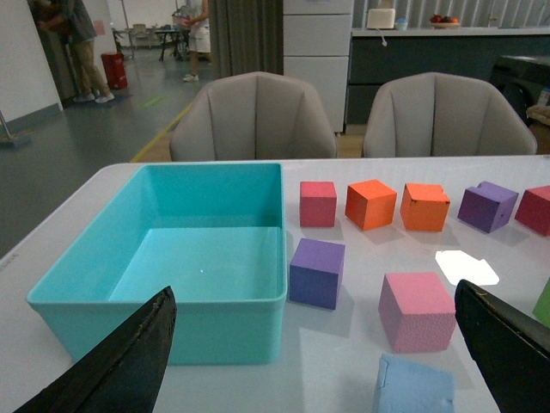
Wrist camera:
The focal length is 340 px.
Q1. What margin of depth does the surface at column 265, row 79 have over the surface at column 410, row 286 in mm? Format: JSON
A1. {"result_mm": 665}

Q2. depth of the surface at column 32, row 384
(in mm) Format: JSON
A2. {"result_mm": 348}

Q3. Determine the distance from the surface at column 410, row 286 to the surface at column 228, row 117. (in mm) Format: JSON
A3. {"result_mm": 824}

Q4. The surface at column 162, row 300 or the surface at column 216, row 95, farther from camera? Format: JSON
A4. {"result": "surface at column 216, row 95"}

